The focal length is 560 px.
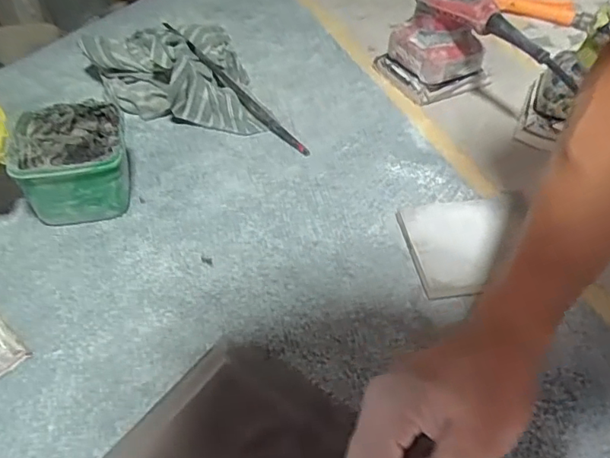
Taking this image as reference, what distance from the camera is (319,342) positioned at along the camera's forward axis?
0.436m

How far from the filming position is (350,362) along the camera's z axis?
0.425 m

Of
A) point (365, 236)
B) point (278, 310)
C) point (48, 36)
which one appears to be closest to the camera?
point (278, 310)

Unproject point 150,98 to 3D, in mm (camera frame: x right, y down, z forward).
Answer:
(-174, -148, 635)

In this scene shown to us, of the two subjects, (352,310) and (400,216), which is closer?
(352,310)

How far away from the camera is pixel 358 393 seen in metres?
0.407

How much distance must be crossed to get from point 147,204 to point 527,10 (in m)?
0.642

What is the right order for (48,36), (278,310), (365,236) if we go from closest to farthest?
1. (278,310)
2. (365,236)
3. (48,36)

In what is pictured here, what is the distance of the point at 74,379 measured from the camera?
41.1 cm

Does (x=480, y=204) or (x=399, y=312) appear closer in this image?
(x=399, y=312)

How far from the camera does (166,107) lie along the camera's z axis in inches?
24.94

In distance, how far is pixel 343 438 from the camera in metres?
0.376

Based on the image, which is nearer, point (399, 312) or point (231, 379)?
point (231, 379)

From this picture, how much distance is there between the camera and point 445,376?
1.008 feet

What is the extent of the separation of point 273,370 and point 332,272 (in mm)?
110

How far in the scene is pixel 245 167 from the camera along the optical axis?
587 millimetres

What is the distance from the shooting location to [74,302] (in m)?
0.461

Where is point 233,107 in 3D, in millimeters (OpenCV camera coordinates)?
(-80, -135, 624)

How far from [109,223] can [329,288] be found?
0.217 meters

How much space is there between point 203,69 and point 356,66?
0.216 metres

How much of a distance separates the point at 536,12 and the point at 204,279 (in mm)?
669

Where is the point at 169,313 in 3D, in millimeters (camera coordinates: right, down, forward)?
(-109, 68, 455)

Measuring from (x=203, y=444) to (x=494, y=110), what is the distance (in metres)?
0.502
